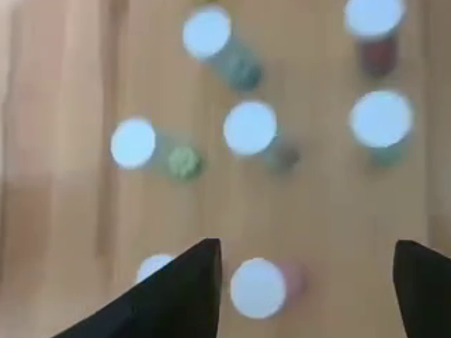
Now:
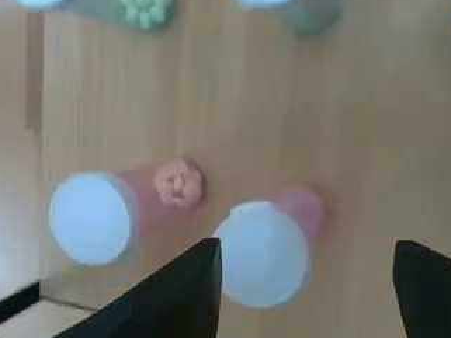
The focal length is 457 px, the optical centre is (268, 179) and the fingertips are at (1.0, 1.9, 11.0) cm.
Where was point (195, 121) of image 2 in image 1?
[216, 229]
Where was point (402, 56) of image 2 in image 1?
[337, 179]
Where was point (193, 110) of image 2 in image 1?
[214, 223]
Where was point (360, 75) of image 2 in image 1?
[314, 192]
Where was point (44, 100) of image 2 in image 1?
[118, 228]
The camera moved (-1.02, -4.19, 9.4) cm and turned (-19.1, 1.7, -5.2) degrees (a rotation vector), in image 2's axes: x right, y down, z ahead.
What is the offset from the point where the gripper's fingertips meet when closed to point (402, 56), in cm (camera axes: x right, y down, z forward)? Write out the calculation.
In image 1: (337, 179)
Lens distortion: small
Corrected for the turn = (337, 179) rotated by (19.1, -1.7, 5.2) degrees = (333, 27)
Parallax in x = 333 - 402 = -69 px
Pixels from centre = 333 - 268 = 65 px
Depth = (focal length * move right - pixels from centre * move ahead) / parallax = (457 * (-1.02) - 65 * 9.4) / (-69) = (-466.14 - 611) / (-69) = -1077.14 / (-69) = 15.6 cm
Right of the camera = (x - centre x) * depth / focal length = (402 - 268) * 15.6 / 457 = 4.6 cm
Down from the camera = (y - centre y) * depth / focal length = (56 - 179) * 15.6 / 457 = -4.2 cm
From the fingertips = (right, down, depth) - fingertips = (4.6, -4.2, 15.6) - (1.0, 1.9, 11.0) = (3.6, -6.1, 4.6) cm
Between the fingers? no
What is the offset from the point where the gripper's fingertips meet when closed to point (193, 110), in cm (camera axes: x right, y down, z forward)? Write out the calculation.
In image 1: (214, 223)
Lens distortion: small
Corrected for the turn = (214, 223) rotated by (19.1, -1.7, 5.2) degrees = (202, 63)
Parallax in y = 63 - 110 = -47 px
Pixels from centre = 63 - 179 = -116 px
Depth = (focal length * move down - pixels from centre * move ahead) / parallax = (457 * (-4.19) - (-116) * 9.4) / (-47) = (-1914.83 - (-1090.4)) / (-47) = -824.43 / (-47) = 17.5 cm
Right of the camera = (x - centre x) * depth / focal length = (193 - 268) * 17.5 / 457 = -2.9 cm
Down from the camera = (y - centre y) * depth / focal length = (110 - 179) * 17.5 / 457 = -2.6 cm
From the fingertips = (right, down, depth) - fingertips = (-2.9, -2.6, 17.5) - (1.0, 1.9, 11.0) = (-3.9, -4.5, 6.5) cm
Between the fingers? no
